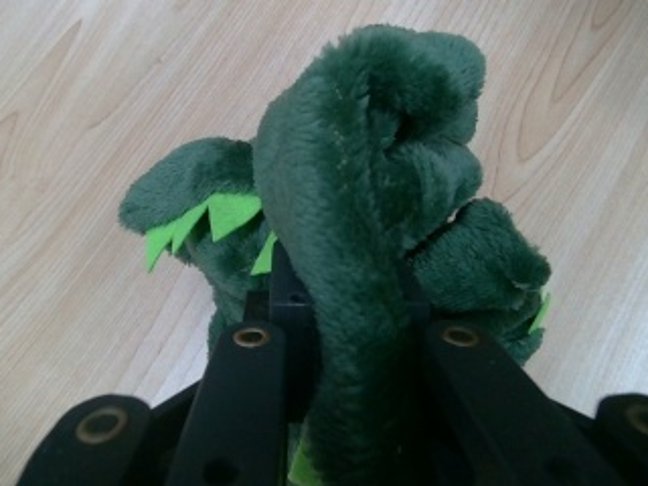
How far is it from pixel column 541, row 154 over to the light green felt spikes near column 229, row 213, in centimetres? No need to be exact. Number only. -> 19
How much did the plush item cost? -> I can't tell its price from the photo.
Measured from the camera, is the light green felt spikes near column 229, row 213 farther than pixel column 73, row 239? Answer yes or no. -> No.
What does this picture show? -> A black gripper is holding a fuzzy dark green plush item with light green pointed trim above a light wood-grain surface.
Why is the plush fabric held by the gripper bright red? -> The plush fabric isn't red; it is dark green.
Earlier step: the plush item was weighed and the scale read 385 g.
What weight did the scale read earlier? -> 385 g
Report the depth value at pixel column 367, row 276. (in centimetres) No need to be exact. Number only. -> 8
